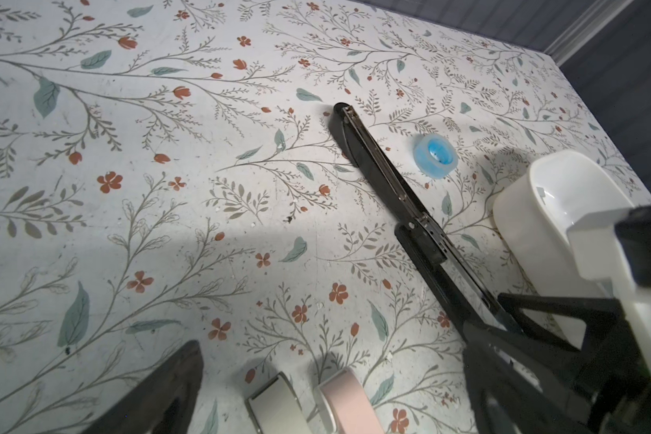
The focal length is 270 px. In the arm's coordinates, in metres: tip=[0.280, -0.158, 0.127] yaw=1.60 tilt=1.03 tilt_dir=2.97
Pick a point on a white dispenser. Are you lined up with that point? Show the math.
White dispenser: at (277, 404)
Where the gripper would land if lowered straight down: (280, 364)
Gap right in the image ≈ -0.005 m
Gap up in the image ≈ -0.020 m
Image right, in the arm's axes = (cos(yaw), sin(yaw)) = (cos(1.60), sin(1.60)) = (-0.029, 1.000)
Image up, in the arm's axes = (-sin(yaw), cos(yaw)) = (-1.000, -0.029)
Move = gap right × image right + gap up × image up = -0.005 × (-0.029, 1.000) + (-0.020) × (-1.000, -0.029) = (0.020, -0.004) m
New position = tip + move = (0.280, -0.158) + (0.020, -0.004) = (0.300, -0.162) m
Length of the move = √(0.020² + (-0.004)²) = 0.02040 m
Lined up (within 0.02 m)? 0.02040 ≥ 0.02, so no
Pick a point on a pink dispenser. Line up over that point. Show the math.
Pink dispenser: at (349, 400)
Where the gripper would land if lowered straight down: (280, 364)
Gap right in the image ≈ 0.040 m
Gap up in the image ≈ -0.019 m
Image right, in the arm's axes = (cos(yaw), sin(yaw)) = (cos(1.60), sin(1.60)) = (-0.029, 1.000)
Image up, in the arm's axes = (-sin(yaw), cos(yaw)) = (-1.000, -0.029)
Move = gap right × image right + gap up × image up = 0.040 × (-0.029, 1.000) + (-0.019) × (-1.000, -0.029) = (0.018, 0.041) m
New position = tip + move = (0.280, -0.158) + (0.018, 0.041) = (0.298, -0.117) m
Length of the move = √(0.018² + 0.041²) = 0.045 m
Lined up to begin with (within 0.02 m)? 0.045 ≥ 0.02, so no
